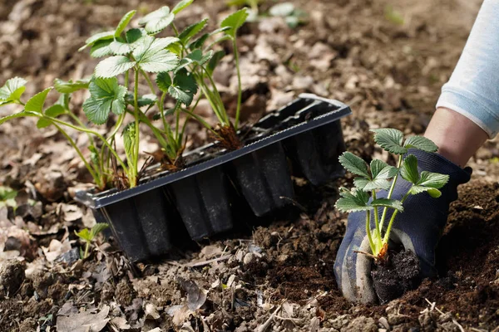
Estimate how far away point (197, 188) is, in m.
1.725
